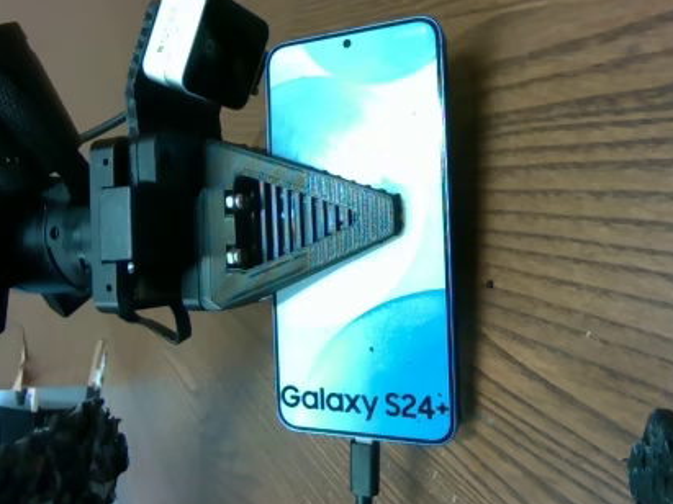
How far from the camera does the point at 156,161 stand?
0.194 metres

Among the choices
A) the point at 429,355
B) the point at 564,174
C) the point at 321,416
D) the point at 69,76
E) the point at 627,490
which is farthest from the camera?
the point at 69,76

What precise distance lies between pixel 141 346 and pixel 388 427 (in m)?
0.531

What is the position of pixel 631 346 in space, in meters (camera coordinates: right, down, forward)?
(0.085, 0.027, 0.146)

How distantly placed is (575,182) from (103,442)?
14.8cm

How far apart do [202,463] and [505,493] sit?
32.4cm

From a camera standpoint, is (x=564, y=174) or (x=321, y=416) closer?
(x=564, y=174)

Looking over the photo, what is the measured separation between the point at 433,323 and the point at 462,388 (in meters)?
0.033

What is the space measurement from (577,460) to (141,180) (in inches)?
6.81

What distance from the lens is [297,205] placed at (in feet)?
0.668

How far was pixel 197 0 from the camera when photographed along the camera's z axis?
20.9cm

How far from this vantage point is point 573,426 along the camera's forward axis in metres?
0.160

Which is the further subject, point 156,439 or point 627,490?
point 156,439

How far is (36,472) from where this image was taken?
7.7 cm

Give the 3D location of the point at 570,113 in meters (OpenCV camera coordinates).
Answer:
(0.078, -0.046, 0.170)

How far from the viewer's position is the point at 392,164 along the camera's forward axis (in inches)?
7.75

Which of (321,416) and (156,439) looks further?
(156,439)

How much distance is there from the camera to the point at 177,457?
0.502 metres

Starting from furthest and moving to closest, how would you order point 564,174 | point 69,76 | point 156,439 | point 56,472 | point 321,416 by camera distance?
point 69,76, point 156,439, point 321,416, point 564,174, point 56,472

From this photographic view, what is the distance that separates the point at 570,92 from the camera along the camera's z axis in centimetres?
17.0

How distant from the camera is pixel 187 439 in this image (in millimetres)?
484

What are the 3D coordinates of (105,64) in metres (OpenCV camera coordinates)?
(-0.332, -0.273, 0.796)

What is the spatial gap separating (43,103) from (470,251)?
19.3cm
